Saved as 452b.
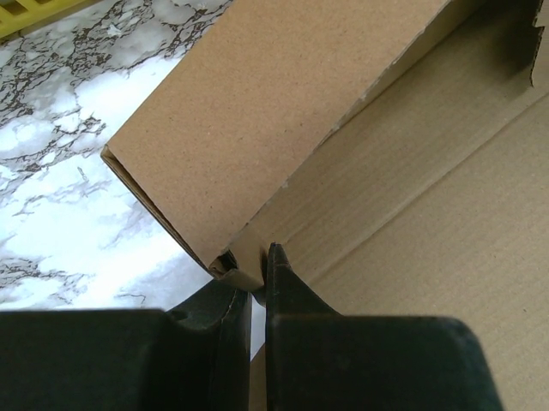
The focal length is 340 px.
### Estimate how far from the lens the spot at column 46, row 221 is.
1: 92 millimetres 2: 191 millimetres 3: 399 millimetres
2: 191 millimetres

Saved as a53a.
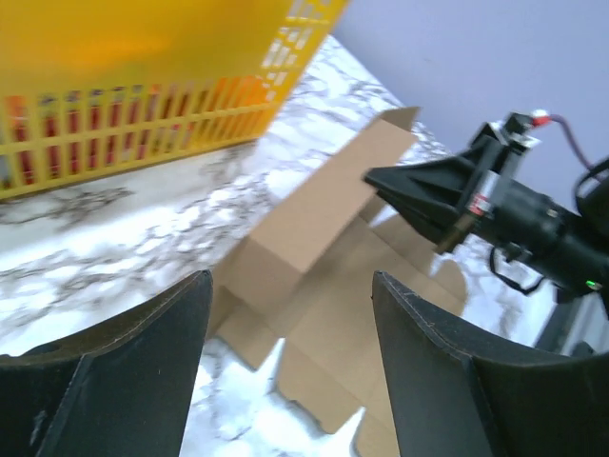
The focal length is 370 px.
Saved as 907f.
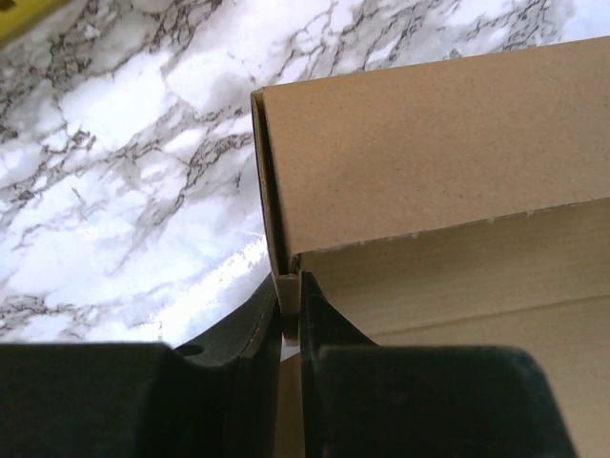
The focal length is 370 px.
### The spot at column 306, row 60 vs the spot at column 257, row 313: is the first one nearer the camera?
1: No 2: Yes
1: No

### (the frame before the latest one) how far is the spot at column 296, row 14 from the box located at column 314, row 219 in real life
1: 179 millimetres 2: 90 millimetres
1: 179 millimetres

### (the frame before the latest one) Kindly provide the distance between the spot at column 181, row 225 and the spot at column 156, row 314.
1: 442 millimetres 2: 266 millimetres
2: 266 millimetres

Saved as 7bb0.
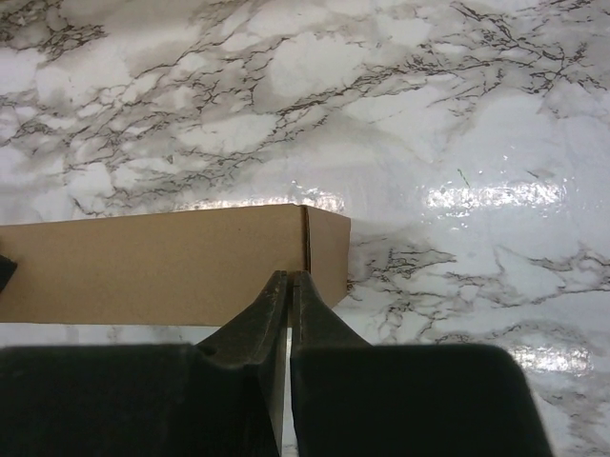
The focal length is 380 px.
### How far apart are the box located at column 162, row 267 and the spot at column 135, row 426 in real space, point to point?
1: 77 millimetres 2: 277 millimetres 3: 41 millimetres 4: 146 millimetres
4: 146 millimetres

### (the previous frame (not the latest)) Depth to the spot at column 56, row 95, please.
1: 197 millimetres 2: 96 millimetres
1: 197 millimetres

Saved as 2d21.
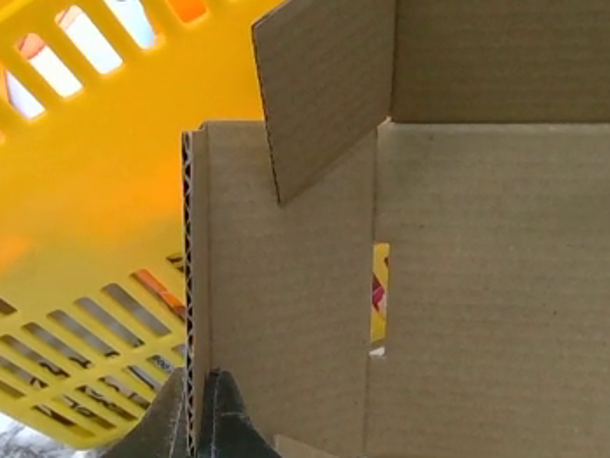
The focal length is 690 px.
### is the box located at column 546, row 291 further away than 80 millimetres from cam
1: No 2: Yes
2: Yes

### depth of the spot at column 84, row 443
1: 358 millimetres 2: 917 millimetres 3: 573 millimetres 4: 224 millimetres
1: 358 millimetres

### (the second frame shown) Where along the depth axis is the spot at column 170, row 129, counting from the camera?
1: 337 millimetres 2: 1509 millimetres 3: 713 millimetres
1: 337 millimetres

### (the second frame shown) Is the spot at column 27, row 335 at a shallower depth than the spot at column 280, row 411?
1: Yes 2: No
1: Yes

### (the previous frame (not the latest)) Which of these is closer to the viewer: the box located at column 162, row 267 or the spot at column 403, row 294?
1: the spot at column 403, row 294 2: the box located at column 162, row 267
2: the box located at column 162, row 267

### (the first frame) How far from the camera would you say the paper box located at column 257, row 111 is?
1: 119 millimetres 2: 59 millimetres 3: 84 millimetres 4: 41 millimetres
3: 84 millimetres

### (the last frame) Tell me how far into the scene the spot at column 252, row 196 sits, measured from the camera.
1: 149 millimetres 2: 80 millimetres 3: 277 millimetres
1: 149 millimetres

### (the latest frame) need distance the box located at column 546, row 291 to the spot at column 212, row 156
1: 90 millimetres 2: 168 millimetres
1: 90 millimetres

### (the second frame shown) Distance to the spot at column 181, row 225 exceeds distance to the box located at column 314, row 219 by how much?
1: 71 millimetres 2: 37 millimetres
1: 71 millimetres

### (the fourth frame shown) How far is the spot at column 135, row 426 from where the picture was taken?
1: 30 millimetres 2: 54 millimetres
1: 30 millimetres

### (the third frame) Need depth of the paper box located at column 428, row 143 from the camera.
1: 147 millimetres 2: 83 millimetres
2: 83 millimetres

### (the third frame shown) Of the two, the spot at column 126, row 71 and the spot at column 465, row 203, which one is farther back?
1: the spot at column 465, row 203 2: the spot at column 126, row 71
2: the spot at column 126, row 71

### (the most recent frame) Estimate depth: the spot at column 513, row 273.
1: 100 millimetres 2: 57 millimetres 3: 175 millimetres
3: 175 millimetres

